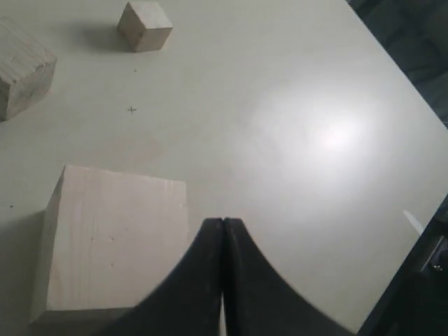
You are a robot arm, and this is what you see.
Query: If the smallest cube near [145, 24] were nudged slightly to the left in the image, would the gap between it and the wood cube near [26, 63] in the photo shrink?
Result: Yes
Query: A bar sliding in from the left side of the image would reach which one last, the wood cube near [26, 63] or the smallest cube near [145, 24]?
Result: The smallest cube
